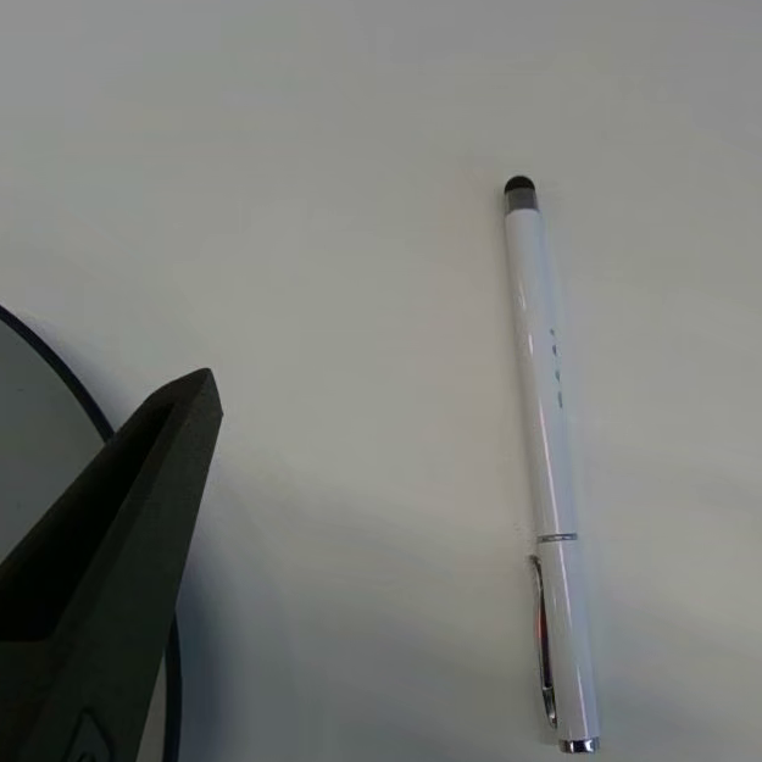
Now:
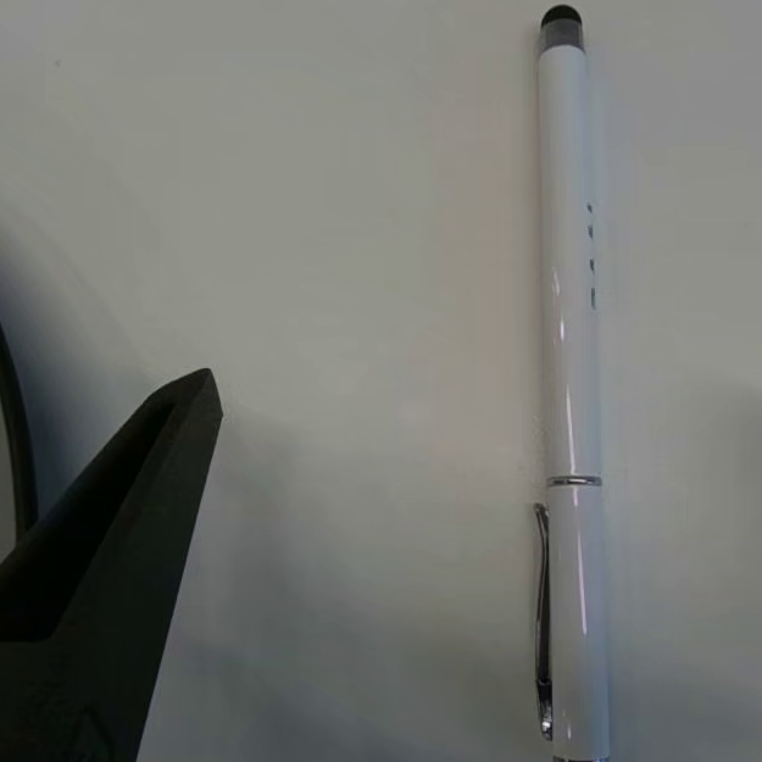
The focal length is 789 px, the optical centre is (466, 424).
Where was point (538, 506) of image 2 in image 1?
[532, 557]
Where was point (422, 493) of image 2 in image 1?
[446, 553]
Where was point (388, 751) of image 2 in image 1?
[437, 747]
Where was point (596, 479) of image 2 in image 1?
[576, 536]
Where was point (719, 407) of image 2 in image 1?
[658, 473]
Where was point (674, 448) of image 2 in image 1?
[628, 505]
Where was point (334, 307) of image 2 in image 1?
[367, 418]
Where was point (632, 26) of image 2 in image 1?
[572, 186]
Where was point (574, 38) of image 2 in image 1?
[531, 202]
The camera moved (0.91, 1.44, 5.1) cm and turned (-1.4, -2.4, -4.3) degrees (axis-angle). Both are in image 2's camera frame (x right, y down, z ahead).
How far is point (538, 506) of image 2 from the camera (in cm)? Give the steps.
In image 1: (532, 557)
Lens distortion: small
Without the rotation = (532, 557) rotated by (1.4, 2.4, 4.3) degrees = (556, 544)
Parallax in y = 544 - 506 = 38 px
Pixels from centre = 544 - 424 = 120 px
Depth = (focal length · move down - pixels from centre · move ahead) / parallax = (789 · 1.44 - 120 · 5.1) / 38 = (1136.16 - 612) / 38 = 524.16 / 38 = 13.8 cm
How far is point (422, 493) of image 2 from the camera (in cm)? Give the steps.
In image 1: (446, 553)
Lens distortion: small
Without the rotation = (446, 553) rotated by (1.4, 2.4, 4.3) degrees = (470, 533)
Parallax in x = 470 - 422 = 48 px
Pixels from centre = 470 - 466 = 4 px
Depth = (focal length · move right - pixels from centre · move ahead) / parallax = (789 · 0.91 - 4 · 5.1) / 48 = (717.99 - 20.4) / 48 = 697.59 / 48 = 14.5 cm
